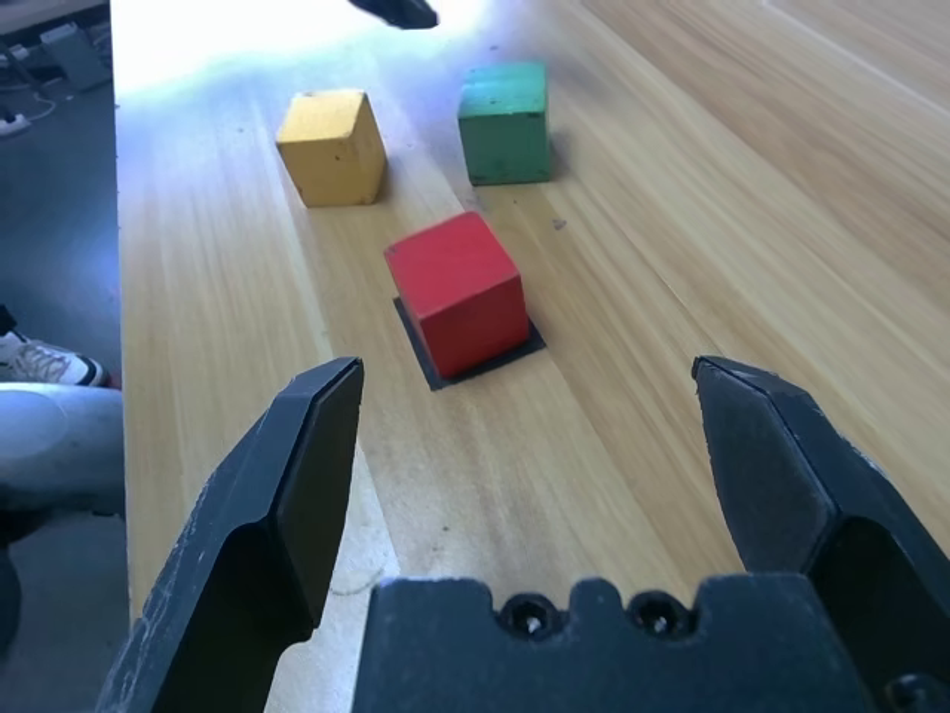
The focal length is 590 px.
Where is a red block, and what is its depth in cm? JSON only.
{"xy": [456, 278], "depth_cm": 20.7}
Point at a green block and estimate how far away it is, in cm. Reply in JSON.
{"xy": [502, 112], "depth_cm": 26.0}
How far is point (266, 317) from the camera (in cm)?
26.0
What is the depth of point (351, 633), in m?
0.18
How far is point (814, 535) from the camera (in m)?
0.08
